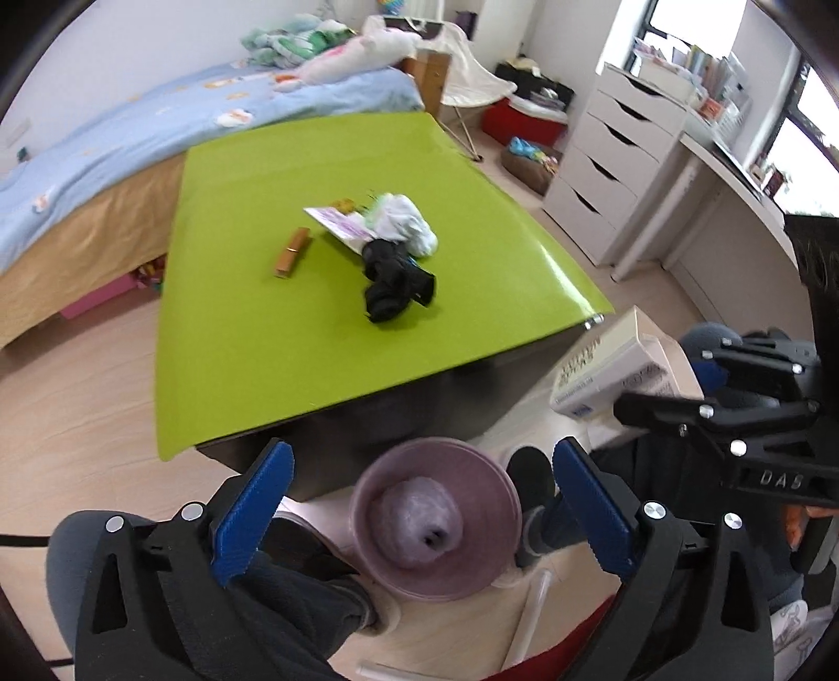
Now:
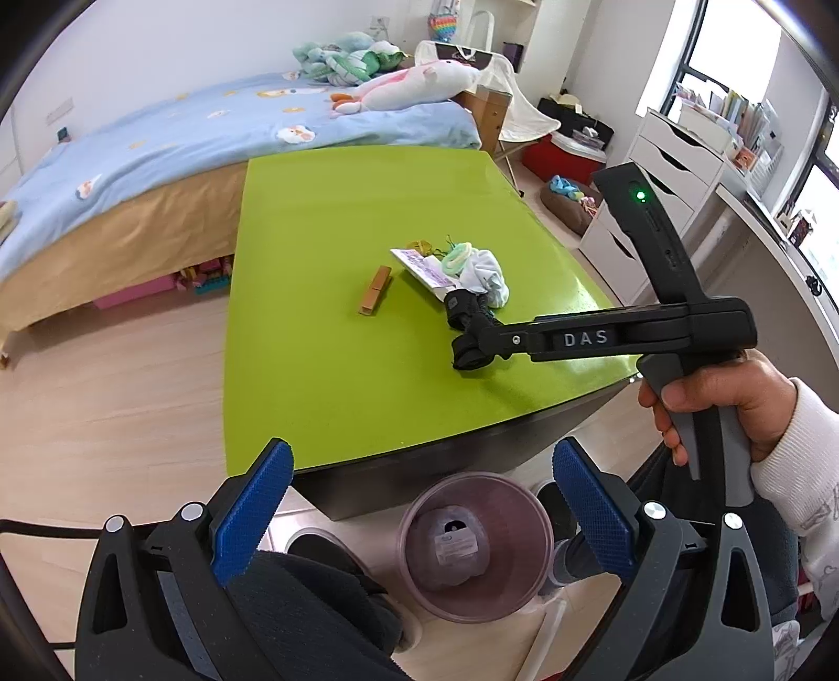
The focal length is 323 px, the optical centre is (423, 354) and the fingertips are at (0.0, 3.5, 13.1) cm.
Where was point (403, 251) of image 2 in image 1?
[318, 209]
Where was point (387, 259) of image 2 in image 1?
[304, 219]
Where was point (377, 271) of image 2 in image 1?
[294, 233]
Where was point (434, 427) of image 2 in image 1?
[348, 384]
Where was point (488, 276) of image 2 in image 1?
[403, 221]
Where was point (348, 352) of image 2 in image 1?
[262, 316]
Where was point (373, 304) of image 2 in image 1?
[288, 266]
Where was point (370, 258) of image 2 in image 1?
[290, 222]
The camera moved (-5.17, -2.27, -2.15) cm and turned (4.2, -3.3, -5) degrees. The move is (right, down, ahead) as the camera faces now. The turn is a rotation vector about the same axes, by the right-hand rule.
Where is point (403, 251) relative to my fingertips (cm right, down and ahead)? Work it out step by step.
In image 1: (318, 209)
Lens distortion: too large to triangulate
Depth ~ 30.9 cm
Right of the camera ~ -2.0 cm
Down from the camera ~ -10.3 cm
From the fingertips = (right, down, depth) - fingertips = (-2.0, -10.3, 30.9) - (0.0, 3.5, 13.1) = (-2.0, -13.8, 17.8) cm
Is that point where the fingertips would close? no
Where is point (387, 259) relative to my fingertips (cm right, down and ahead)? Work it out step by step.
In image 1: (304, 219)
Lens distortion: too large to triangulate
Depth ~ 34.9 cm
Right of the camera ~ -4.1 cm
Down from the camera ~ -10.7 cm
From the fingertips = (right, down, depth) - fingertips = (-4.1, -10.7, 34.9) - (0.0, 3.5, 13.1) = (-4.1, -14.2, 21.8) cm
Is that point where the fingertips would close? no
